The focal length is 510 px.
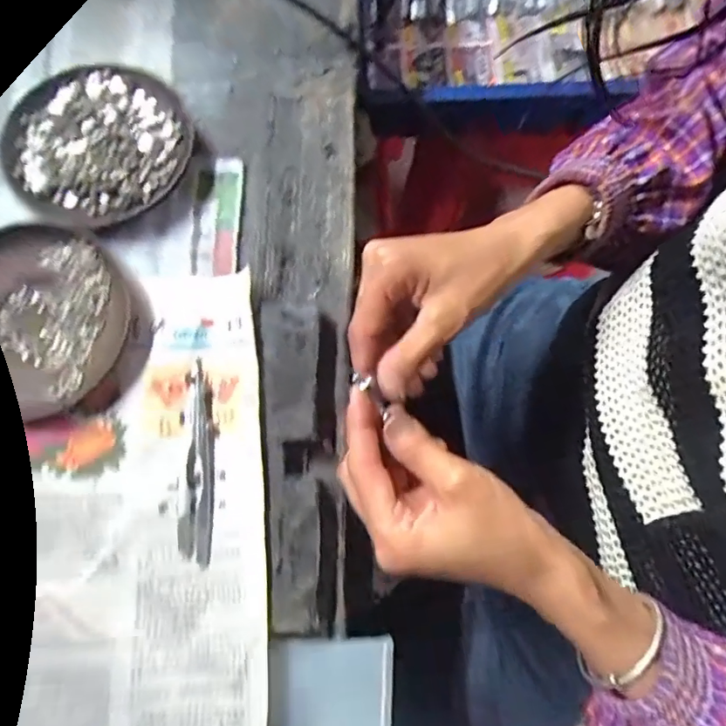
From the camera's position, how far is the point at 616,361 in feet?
1.05

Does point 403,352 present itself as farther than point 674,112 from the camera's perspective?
No

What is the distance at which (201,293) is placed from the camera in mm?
316

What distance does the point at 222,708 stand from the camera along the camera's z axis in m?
0.26

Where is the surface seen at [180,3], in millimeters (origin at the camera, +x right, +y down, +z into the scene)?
(-128, -251, 363)

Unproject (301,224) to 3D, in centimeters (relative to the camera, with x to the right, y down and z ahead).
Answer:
(-4.0, -8.9, 33.2)

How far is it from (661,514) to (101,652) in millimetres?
321

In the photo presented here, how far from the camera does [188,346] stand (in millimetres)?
311

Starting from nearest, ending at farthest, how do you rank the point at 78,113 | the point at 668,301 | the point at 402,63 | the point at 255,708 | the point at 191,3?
the point at 255,708, the point at 668,301, the point at 78,113, the point at 191,3, the point at 402,63

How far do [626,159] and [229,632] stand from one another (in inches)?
13.57

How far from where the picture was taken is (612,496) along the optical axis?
315 mm

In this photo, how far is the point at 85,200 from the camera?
318 mm

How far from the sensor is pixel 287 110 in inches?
13.53

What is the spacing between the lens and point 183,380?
30.5cm

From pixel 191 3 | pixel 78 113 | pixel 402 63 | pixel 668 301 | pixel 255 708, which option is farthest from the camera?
pixel 402 63

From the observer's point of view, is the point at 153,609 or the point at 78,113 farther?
the point at 78,113

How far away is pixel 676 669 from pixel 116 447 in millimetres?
305

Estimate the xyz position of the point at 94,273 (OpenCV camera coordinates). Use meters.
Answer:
(-0.158, -0.053, 0.301)

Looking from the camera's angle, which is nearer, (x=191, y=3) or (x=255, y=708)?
(x=255, y=708)

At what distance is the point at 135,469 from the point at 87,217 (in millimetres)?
155

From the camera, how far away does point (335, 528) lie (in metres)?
0.28

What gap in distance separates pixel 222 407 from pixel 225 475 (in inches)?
1.60

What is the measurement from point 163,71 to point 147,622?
408 mm
